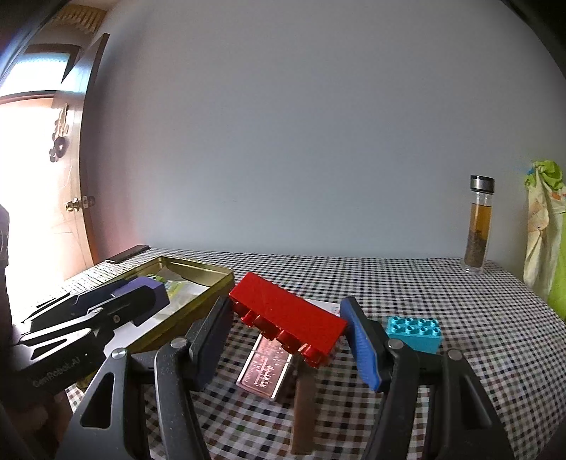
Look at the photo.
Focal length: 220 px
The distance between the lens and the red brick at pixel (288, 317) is 3.9 inches.
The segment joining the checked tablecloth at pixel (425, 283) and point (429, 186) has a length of 9.0 inches.
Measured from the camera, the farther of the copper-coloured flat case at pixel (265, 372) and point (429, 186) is point (429, 186).
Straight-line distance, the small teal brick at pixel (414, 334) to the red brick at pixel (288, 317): 6.4 inches.
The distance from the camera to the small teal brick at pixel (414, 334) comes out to 7.0 inches.
